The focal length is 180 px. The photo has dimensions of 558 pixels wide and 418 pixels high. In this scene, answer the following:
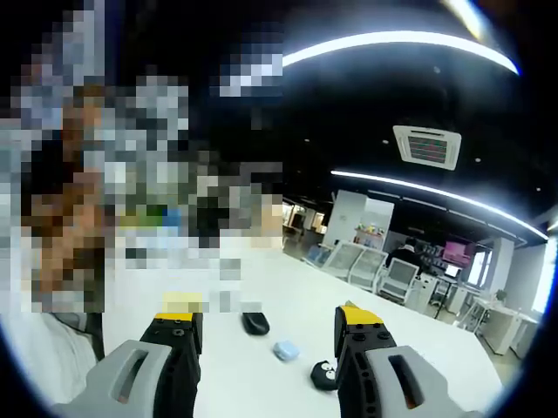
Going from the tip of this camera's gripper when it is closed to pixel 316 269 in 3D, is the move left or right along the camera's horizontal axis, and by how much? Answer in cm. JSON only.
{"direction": "right", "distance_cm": 29.1}

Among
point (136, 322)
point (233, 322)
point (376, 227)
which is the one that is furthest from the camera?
point (376, 227)

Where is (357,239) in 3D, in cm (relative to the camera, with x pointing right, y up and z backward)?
(186.6, -43.3, -373.2)

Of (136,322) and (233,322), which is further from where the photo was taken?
(233,322)

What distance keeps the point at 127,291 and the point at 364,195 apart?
5644 mm

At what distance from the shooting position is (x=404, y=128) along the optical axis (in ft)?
4.943

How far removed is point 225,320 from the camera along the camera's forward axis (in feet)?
1.251

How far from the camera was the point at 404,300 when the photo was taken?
1.852 meters

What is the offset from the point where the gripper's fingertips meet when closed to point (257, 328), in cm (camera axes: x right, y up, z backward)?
(-4.4, -18.8, -22.9)

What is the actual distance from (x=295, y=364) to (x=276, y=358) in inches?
1.59

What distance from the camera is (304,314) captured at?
52.5 cm

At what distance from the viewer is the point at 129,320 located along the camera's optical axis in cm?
23.2

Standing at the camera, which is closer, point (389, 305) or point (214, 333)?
point (214, 333)

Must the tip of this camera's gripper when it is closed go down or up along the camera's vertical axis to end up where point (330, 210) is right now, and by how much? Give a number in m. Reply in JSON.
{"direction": "up", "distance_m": 0.343}

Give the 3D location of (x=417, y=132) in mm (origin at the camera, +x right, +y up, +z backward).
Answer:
(1659, 994, -1434)

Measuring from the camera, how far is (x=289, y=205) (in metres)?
5.572

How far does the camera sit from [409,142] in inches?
66.06

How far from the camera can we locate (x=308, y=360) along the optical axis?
302 millimetres

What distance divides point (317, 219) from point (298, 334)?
5.357 m

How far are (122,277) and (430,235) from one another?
6.194 metres

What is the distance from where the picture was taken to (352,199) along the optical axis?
5.187 meters

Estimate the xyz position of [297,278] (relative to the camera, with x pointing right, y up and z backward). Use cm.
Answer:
(13.1, -30.3, -90.5)

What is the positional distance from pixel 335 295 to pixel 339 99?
2.204 meters

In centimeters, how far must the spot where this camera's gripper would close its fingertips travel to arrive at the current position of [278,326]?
37.3

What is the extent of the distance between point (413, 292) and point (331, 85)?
10.049 feet

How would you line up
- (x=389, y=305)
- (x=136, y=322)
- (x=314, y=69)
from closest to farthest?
(x=136, y=322) < (x=389, y=305) < (x=314, y=69)

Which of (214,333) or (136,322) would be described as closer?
(136,322)
